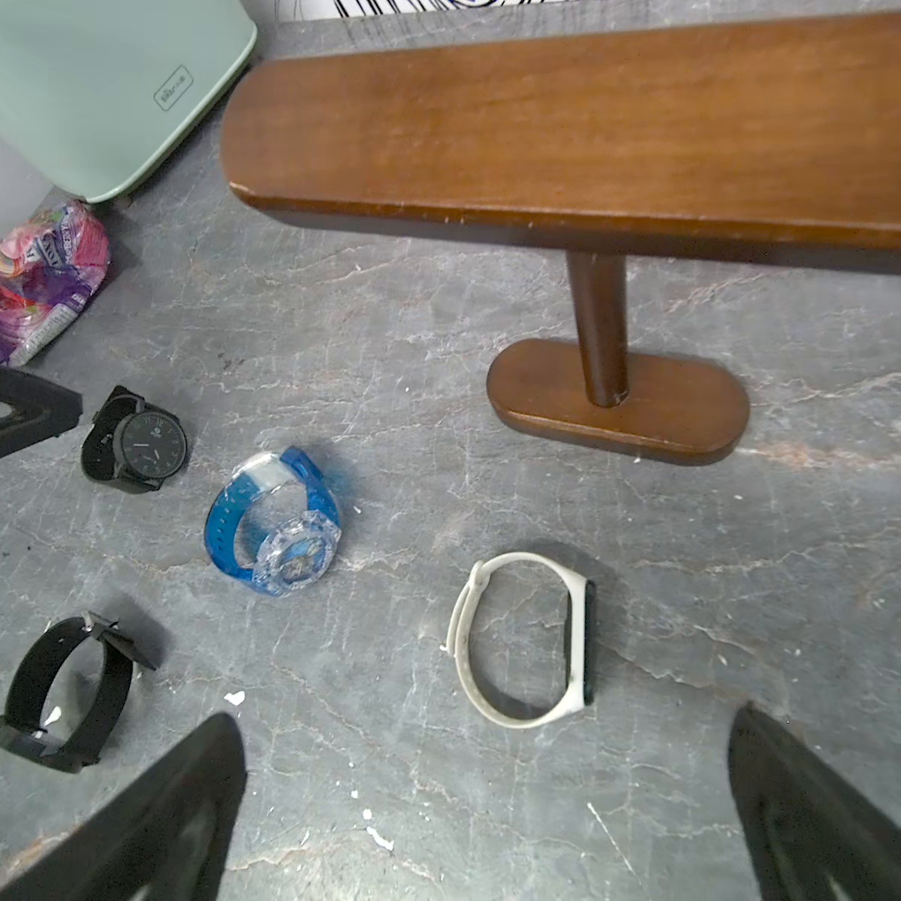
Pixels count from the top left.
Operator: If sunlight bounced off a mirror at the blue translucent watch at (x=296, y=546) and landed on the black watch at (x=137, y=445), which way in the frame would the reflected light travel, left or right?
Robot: left
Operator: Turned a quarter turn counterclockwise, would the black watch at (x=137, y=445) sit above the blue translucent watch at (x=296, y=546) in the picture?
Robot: no
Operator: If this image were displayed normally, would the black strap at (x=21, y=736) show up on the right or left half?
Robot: left
